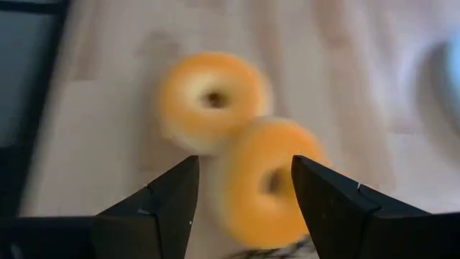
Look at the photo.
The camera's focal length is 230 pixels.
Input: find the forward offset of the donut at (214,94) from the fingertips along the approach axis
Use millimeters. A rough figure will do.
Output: It's 77 mm.
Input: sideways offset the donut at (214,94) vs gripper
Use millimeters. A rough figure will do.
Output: 21 mm left, approximately.
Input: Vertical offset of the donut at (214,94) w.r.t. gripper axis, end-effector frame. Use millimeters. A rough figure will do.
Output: Go 17 mm up.
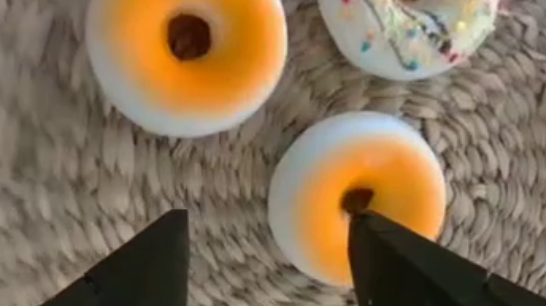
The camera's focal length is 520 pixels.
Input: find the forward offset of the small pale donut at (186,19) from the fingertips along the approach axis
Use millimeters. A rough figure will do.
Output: It's 32 mm.
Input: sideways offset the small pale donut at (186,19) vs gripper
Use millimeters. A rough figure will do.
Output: 21 mm left, approximately.
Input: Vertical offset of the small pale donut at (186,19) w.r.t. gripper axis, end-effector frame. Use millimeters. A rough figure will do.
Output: Go 41 mm up.
